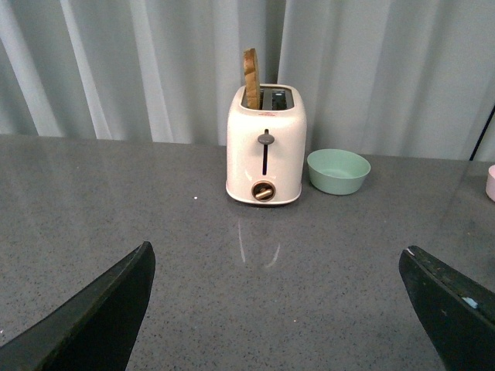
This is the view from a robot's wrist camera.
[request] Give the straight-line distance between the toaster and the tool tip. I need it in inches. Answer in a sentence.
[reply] Measured at the fingertips, my distance to the toaster is 14.3in.
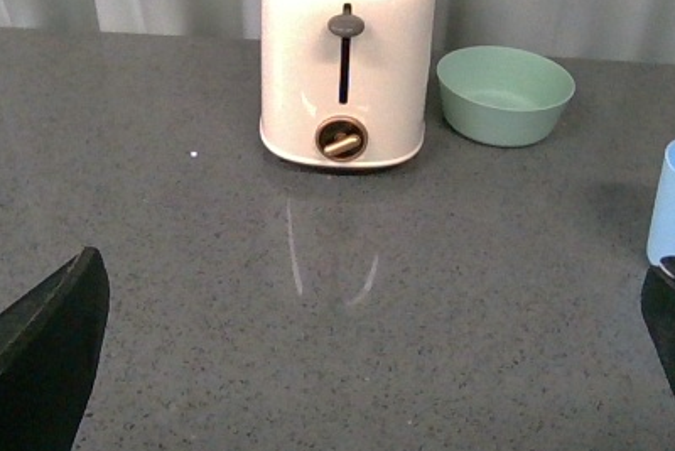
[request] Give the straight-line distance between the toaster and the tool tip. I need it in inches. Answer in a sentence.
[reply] Measured at the fingertips, my distance to the toaster is 14.3in.
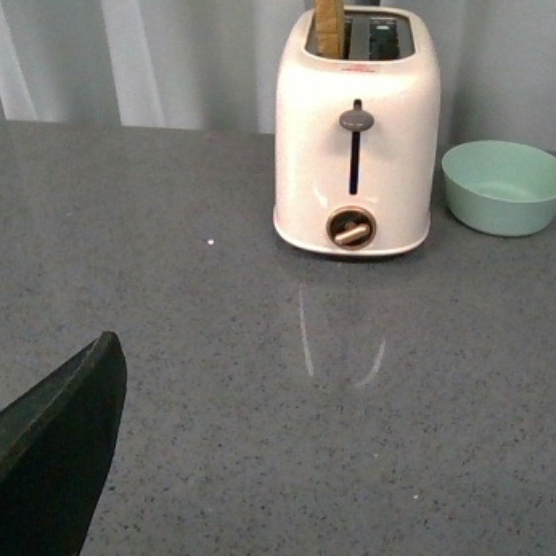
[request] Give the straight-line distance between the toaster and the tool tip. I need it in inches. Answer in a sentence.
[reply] Measured at the fingertips, my distance to the toaster is 14.2in.
